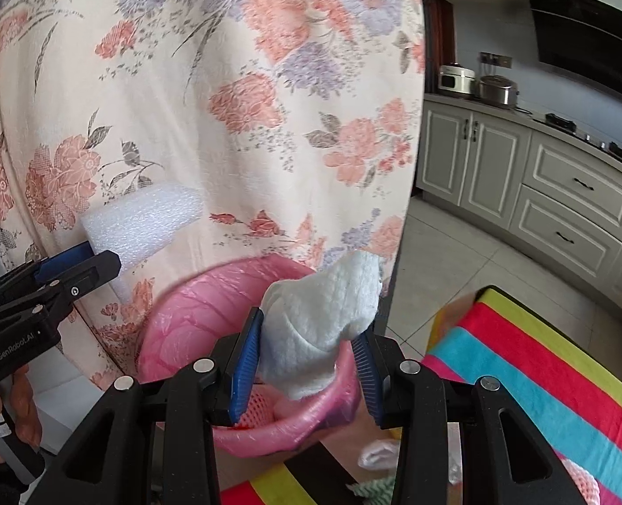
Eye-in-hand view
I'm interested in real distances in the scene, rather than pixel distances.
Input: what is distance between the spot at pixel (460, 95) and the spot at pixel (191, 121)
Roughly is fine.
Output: 1.78 m.
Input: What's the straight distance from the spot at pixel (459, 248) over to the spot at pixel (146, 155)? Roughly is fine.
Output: 1.60 m.
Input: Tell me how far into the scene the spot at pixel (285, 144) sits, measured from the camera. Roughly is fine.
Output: 0.31 m.
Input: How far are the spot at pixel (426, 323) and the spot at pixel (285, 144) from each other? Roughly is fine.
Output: 1.02 m.
